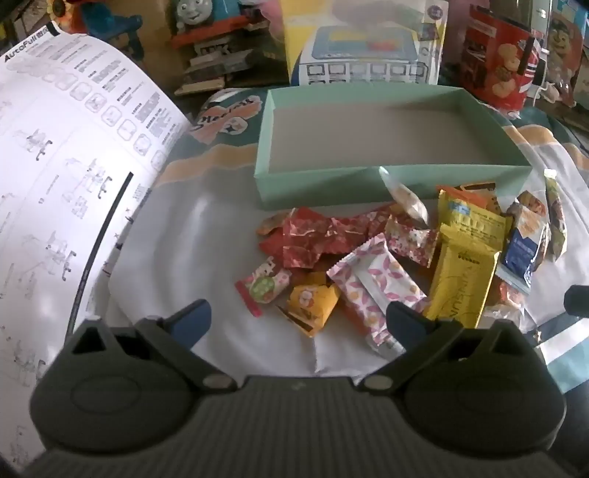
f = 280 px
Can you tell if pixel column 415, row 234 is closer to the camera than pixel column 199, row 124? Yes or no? yes
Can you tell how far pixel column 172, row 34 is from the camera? ~51.2 cm
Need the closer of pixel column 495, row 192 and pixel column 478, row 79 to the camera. pixel column 495, row 192
